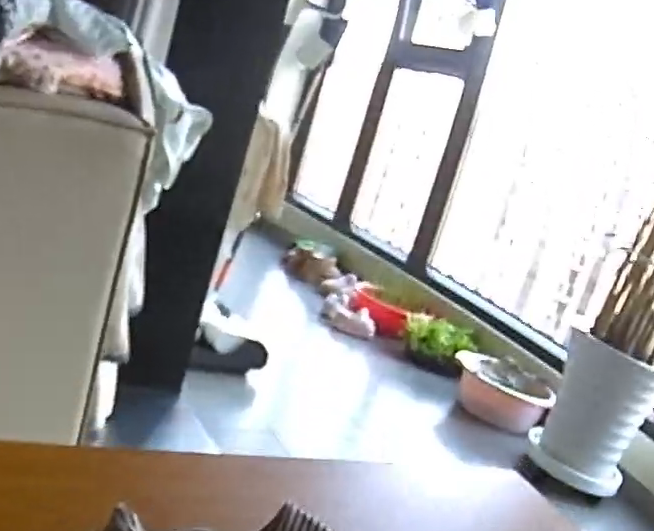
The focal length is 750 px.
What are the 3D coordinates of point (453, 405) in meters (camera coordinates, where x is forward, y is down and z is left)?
(2.360, 0.434, -0.412)

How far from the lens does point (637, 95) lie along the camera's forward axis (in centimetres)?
244.6

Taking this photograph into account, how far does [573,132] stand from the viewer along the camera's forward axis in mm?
2701

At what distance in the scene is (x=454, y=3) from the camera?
333.4 centimetres

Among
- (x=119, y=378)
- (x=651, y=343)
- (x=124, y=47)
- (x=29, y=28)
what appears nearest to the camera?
(x=29, y=28)

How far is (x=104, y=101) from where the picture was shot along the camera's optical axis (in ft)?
3.192

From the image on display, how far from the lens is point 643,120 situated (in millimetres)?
2419

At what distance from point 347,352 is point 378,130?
1.618 metres

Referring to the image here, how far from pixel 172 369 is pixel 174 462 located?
52.71 inches

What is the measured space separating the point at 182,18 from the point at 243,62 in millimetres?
170

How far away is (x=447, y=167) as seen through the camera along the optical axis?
325.6 cm

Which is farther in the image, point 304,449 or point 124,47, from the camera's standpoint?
point 304,449

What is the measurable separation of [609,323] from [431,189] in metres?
1.444

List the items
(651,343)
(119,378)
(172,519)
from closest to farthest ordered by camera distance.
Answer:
(172,519)
(119,378)
(651,343)

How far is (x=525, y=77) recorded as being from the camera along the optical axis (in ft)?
9.631

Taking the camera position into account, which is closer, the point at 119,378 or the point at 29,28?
the point at 29,28

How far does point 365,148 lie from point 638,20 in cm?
172.2

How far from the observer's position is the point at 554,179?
9.119 feet

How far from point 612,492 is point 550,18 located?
1.838 metres

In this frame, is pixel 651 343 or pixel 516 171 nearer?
pixel 651 343

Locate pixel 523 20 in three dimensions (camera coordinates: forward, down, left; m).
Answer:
(2.963, -1.044, -0.843)

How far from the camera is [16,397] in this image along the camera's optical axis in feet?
3.059

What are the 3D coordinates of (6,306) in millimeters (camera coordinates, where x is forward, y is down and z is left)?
(890, 43, 404)
